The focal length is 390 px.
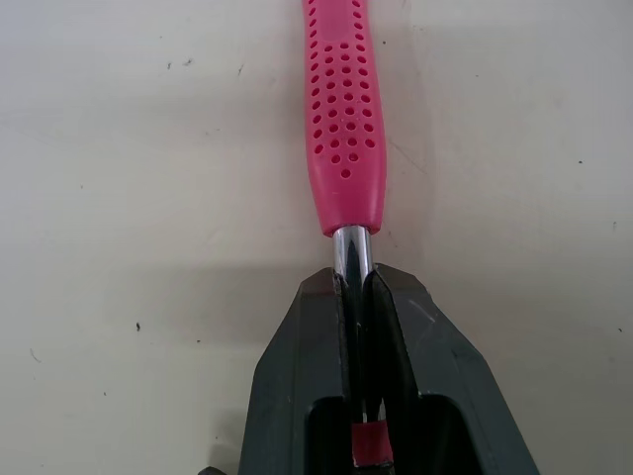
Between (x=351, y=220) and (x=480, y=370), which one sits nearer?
(x=480, y=370)

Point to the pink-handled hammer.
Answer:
(341, 109)

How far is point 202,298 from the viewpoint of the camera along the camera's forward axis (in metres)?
0.104

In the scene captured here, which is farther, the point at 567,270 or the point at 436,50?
the point at 436,50

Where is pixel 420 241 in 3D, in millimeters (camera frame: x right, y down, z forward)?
(27, 1, 104)

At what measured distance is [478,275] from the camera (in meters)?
0.101

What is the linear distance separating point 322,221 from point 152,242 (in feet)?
0.163

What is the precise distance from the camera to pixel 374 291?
0.088m

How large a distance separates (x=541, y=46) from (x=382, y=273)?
9.2cm

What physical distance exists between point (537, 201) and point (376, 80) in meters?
0.056

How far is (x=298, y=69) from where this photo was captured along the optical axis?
12.3cm

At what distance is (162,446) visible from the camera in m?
0.094

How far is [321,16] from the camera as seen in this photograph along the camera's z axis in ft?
0.380

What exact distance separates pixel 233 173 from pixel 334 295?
5.4 cm

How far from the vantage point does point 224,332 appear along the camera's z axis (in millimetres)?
101

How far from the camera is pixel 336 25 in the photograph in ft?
0.371

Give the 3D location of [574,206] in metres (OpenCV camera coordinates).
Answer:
(0.069, -0.009, 0.105)

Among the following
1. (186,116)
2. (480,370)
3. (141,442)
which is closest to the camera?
(480,370)
